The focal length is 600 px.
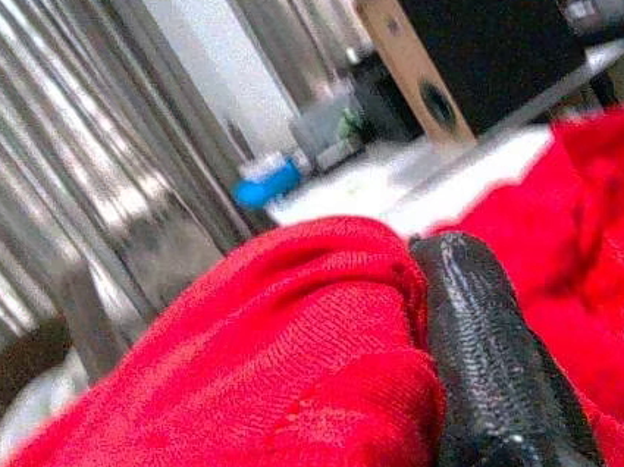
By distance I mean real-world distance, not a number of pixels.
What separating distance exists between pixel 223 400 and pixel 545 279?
0.375 meters

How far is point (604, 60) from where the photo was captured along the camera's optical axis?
3.364ft

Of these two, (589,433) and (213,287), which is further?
(213,287)

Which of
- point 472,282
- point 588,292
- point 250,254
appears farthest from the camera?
point 588,292

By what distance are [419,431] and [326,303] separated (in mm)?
24

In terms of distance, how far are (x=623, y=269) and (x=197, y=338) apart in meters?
0.403

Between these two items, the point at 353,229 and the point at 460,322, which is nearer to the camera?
the point at 460,322

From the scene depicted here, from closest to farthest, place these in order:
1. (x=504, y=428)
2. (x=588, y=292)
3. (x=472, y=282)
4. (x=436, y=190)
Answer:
(x=504, y=428) < (x=472, y=282) < (x=588, y=292) < (x=436, y=190)

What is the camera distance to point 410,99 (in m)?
1.188

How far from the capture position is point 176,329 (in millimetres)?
111

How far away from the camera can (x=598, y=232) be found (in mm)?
471

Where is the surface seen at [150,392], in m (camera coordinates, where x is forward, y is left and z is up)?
(0.097, 0.025, -0.025)

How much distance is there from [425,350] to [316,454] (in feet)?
0.083

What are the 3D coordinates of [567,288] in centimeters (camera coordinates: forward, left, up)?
(40.6, -17.8, -3.8)

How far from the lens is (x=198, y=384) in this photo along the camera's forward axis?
0.089 m

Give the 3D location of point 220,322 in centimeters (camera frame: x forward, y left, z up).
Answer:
(9.7, 1.5, -1.4)

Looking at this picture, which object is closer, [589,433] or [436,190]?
[589,433]

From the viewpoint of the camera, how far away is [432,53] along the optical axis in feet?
3.263

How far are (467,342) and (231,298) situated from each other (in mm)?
47

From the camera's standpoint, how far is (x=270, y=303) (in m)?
0.089

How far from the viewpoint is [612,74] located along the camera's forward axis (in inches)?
42.69

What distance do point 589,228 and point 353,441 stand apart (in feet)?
1.548

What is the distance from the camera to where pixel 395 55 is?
112.4 cm
